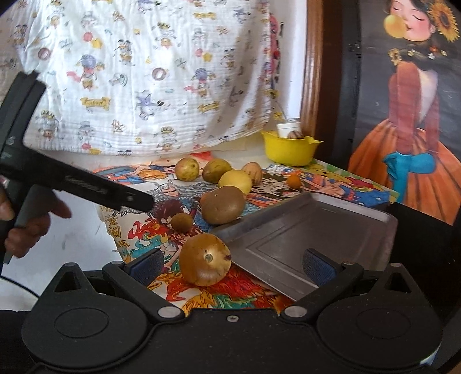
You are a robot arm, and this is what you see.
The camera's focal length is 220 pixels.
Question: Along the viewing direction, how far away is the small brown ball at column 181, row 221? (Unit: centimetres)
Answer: Around 27.2 centimetres.

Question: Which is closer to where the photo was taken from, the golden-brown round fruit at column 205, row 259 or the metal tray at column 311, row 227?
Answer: The golden-brown round fruit is in front.

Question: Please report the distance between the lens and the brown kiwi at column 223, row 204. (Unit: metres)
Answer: 0.279 metres.

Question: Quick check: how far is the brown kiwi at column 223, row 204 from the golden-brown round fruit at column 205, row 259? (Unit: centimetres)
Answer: ~10.9 centimetres

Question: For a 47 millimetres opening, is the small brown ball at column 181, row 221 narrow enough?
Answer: yes

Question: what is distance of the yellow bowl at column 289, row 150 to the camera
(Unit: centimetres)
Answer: Roughly 65.2 centimetres.

